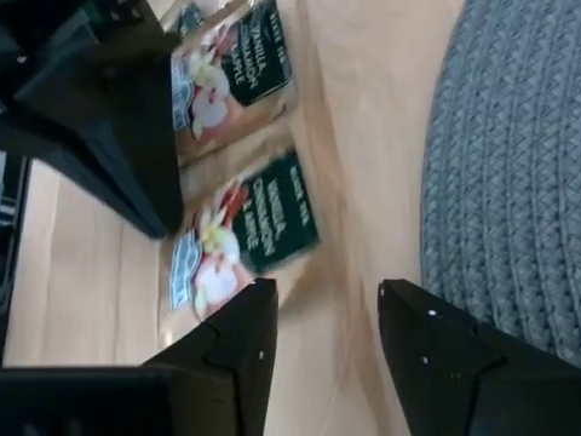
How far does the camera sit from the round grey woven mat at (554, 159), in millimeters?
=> ~93 millimeters.
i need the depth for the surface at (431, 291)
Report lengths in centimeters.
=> ~10.1 centimeters.
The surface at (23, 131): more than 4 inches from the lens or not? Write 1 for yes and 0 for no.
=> 1
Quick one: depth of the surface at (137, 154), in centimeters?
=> ~15.4 centimeters.
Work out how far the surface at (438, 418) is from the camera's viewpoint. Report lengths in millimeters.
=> ~72 millimeters.
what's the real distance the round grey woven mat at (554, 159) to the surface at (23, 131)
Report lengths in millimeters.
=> ~168 millimeters.
